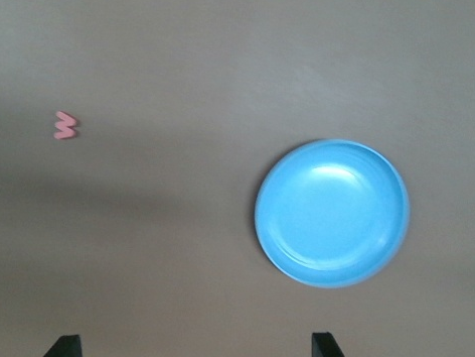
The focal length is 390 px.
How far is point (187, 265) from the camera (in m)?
0.55
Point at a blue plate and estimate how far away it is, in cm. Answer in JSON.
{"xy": [332, 208], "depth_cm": 52.2}
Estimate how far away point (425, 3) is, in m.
0.47
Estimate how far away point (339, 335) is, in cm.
56.7
